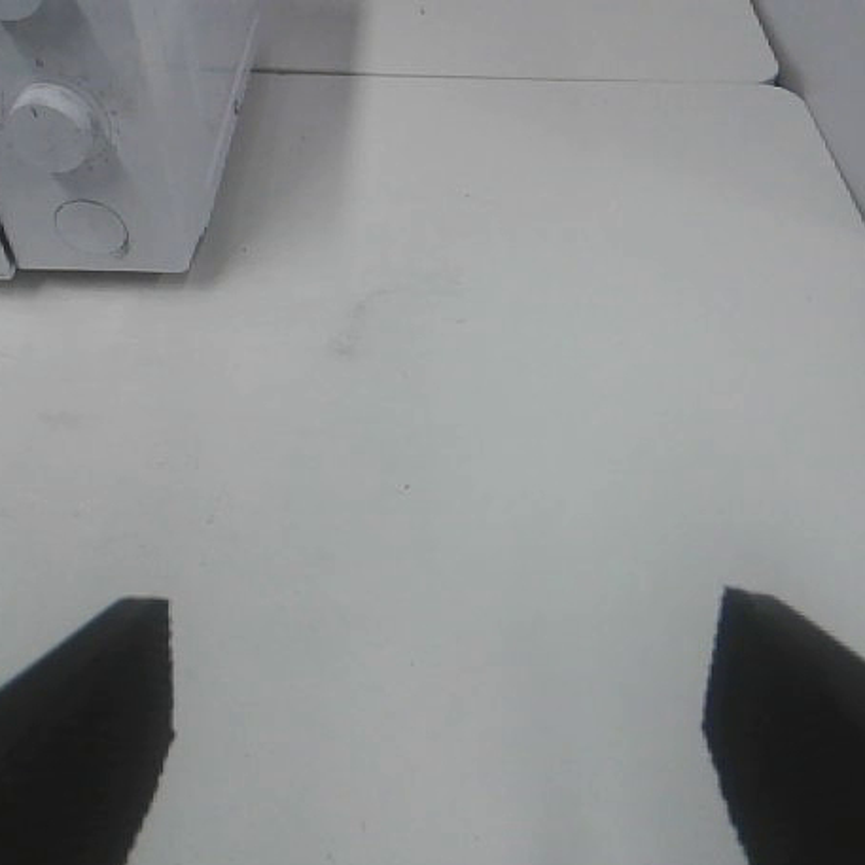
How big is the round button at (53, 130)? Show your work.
Actual span ≈ 4.0 cm
Edges: (36, 166), (73, 91)
Apparent span = √((73 − 36)² + (166 − 91)²) = 84 px
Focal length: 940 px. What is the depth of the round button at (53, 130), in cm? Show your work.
Distance = focal length × actual span / apparent span = 940 × 4.0 / 84 = 44.8 cm
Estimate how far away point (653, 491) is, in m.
0.451
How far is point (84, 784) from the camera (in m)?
0.093
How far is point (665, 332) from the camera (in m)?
0.525
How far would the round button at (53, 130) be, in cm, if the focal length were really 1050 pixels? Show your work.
Distance = focal length × actual span / apparent span = 1050 × 4.0 / 84 = 50.0 cm
